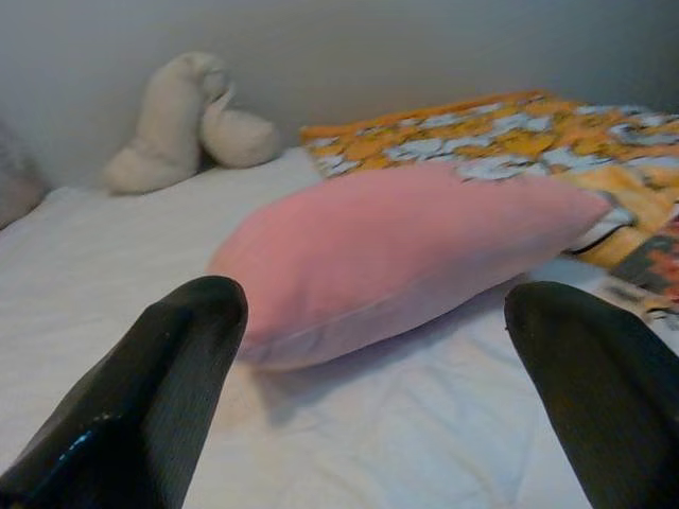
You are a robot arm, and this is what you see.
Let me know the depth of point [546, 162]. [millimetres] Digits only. 785
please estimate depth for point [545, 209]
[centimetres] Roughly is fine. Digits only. 41
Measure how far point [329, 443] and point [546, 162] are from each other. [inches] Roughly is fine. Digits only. 26
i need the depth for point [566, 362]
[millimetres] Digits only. 81
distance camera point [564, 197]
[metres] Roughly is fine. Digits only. 0.42
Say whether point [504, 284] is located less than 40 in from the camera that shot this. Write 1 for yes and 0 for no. 1
